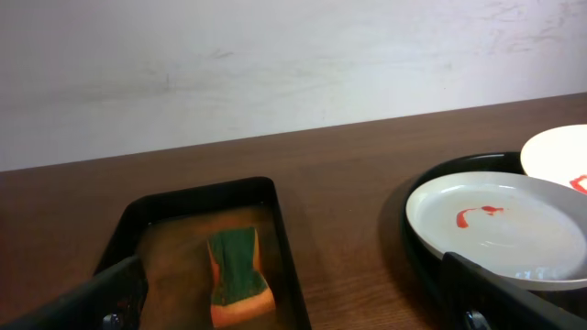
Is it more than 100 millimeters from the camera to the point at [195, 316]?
yes
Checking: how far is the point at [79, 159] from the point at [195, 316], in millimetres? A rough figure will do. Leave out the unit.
486
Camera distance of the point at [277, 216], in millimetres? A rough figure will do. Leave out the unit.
358
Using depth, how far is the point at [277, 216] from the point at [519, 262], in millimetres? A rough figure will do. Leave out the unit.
247
